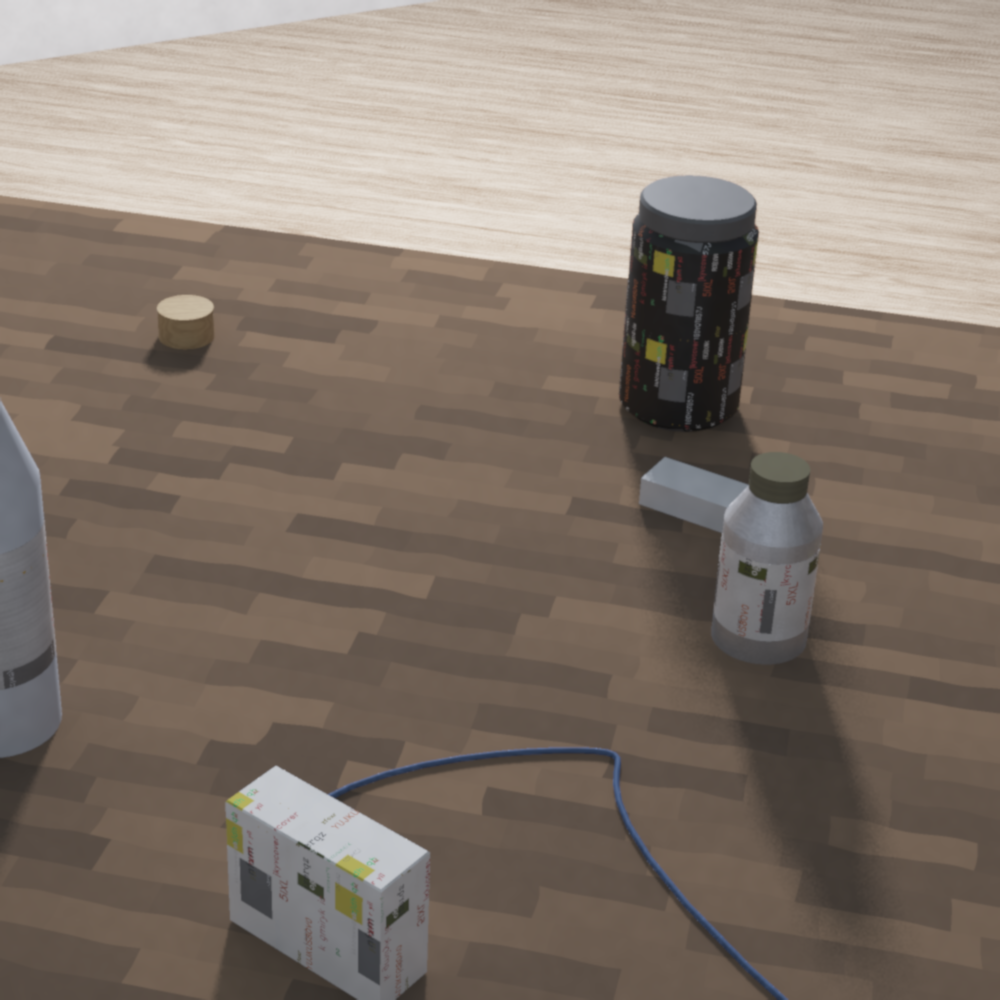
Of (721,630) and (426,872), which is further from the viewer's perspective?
(721,630)

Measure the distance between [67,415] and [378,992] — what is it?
53.8cm

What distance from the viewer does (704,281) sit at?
121.9 cm

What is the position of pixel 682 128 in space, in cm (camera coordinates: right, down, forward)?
(34.6, -70.5, 389.1)

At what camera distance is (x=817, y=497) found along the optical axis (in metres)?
1.220

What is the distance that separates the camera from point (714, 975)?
2.889 feet

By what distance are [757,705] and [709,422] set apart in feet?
0.906

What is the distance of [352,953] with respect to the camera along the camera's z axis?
84.8 centimetres

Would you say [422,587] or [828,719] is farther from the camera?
[422,587]

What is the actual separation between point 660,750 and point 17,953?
0.323 m

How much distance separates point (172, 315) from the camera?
1.341 metres

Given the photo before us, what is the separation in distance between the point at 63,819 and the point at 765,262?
2.585 meters

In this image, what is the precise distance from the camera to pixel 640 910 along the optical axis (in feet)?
2.995

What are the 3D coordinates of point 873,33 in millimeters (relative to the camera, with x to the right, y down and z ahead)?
(803, -1003, 4404)

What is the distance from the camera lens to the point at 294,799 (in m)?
0.863

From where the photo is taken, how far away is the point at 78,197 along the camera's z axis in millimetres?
3509
